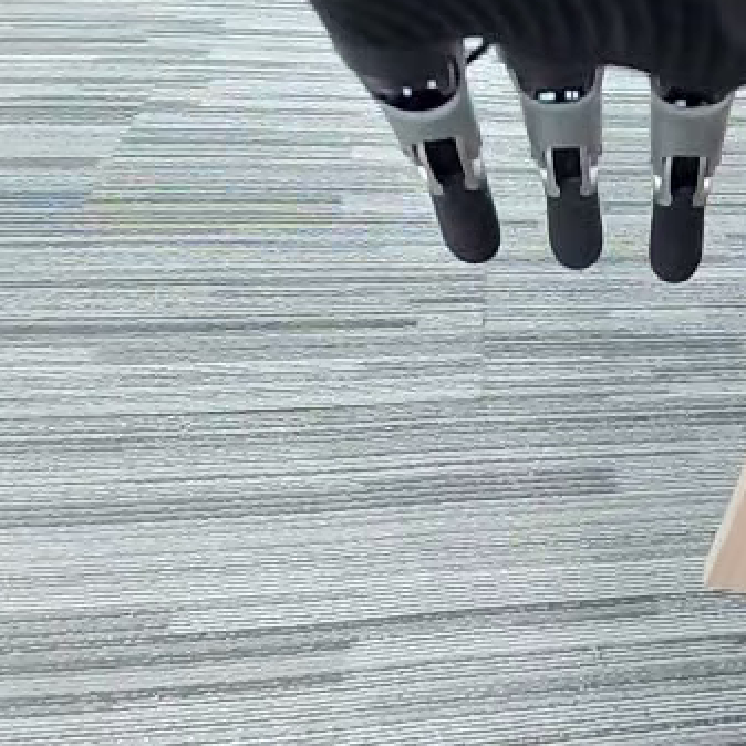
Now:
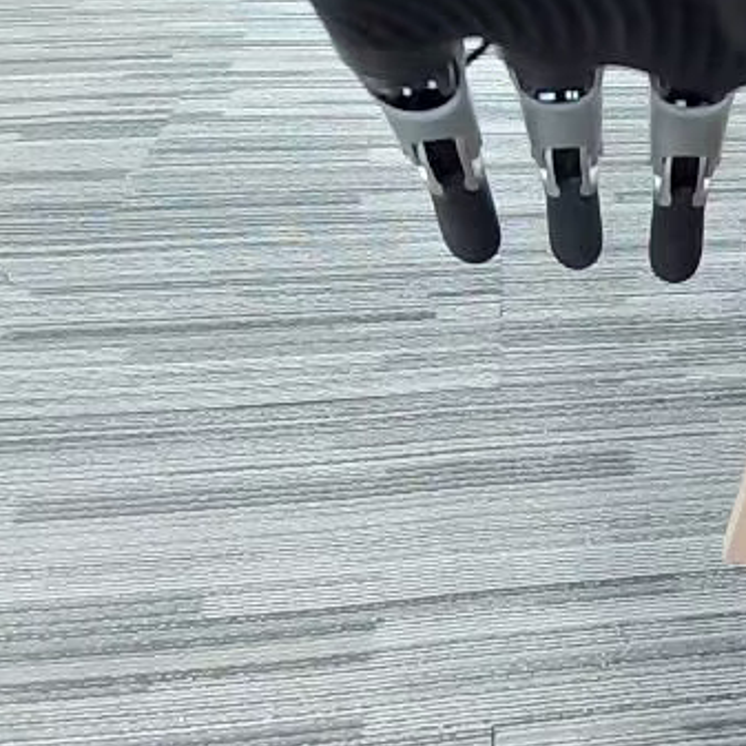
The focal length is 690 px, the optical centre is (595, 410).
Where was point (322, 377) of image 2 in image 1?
[298, 383]
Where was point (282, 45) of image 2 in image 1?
[262, 34]
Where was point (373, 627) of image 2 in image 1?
[346, 646]
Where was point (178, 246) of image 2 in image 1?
[150, 241]
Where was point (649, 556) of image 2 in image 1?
[629, 577]
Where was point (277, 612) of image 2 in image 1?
[248, 629]
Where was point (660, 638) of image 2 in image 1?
[639, 662]
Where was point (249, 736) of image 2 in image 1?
out of view
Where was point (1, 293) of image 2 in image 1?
out of view
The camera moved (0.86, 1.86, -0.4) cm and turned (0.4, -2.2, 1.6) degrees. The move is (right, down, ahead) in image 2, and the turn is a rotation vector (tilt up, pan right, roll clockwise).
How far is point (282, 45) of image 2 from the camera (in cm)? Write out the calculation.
Same point in image 1: (262, 34)
Lens distortion: small
With the camera's turn undone = (262, 34) rotated by (-0.4, 2.2, -1.6) degrees = (285, 56)
Shift in y = 56 − 45 = 11 px
Pixels from centre = 56 − 410 = -354 px
Depth = (focal length × move down − pixels from centre × move ahead) ÷ shift = (690 × 1.86 − (-354) × (-0.4)) ÷ 11 = (1283.4 − 141.6) ÷ 11 = 1141.8 ÷ 11 = 103.8 cm
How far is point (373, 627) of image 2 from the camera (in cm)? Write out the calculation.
Same point in image 1: (346, 646)
Lens distortion: small
With the camera's turn undone = (346, 646) rotated by (-0.4, 2.2, -1.6) degrees = (382, 655)
Shift in y = 655 − 627 = 28 px
Pixels from centre = 655 − 410 = 245 px
Depth = (focal length × move down − pixels from centre × move ahead) ÷ shift = (690 × 1.86 − 245 × (-0.4)) ÷ 28 = (1283.4 − (-98)) ÷ 28 = 1381.4 ÷ 28 = 49.3 cm
